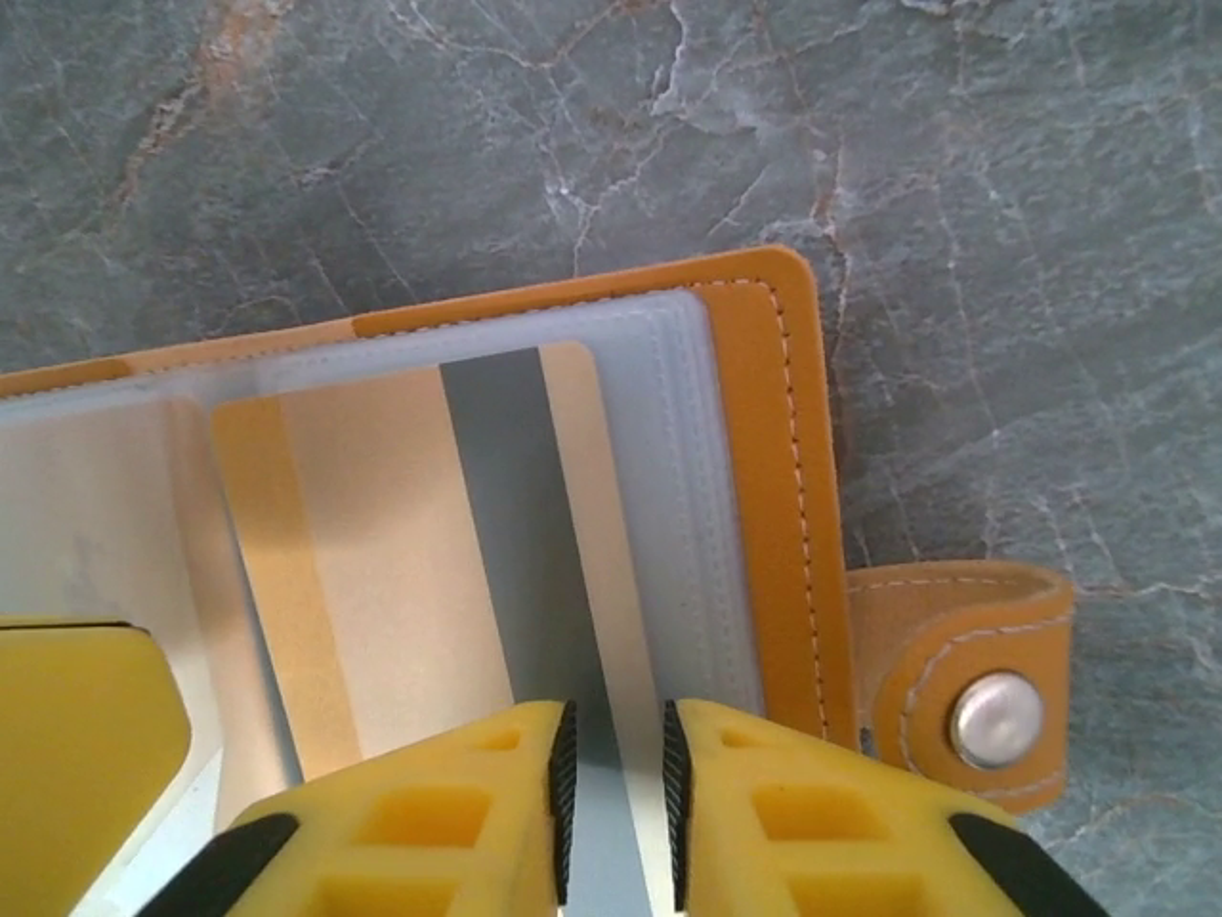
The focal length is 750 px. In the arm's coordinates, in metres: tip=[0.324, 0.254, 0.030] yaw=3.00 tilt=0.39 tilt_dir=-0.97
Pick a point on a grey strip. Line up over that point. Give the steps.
Grey strip: at (493, 392)
Where the gripper would land: (624, 728)
Error right in the image ≈ -0.016 m
Error up in the image ≈ 0.042 m
Image right, in the arm's axes = (cos(yaw), sin(yaw)) = (cos(3.00), sin(3.00)) = (-0.990, 0.141)
Image up, in the arm's axes = (-sin(yaw), cos(yaw)) = (-0.141, -0.990)
Move = error right · image right + error up · image up = -0.016 · (-0.990, 0.141) + 0.042 · (-0.141, -0.990) = (0.010, -0.044) m
Goal = tip + move = (0.324, 0.254) + (0.010, -0.044) = (0.334, 0.210) m
Length of the move = √(0.010² + (-0.044)²) = 0.045 m
Lined up already (within 0.02 m)? 0.045 ≥ 0.02, so no
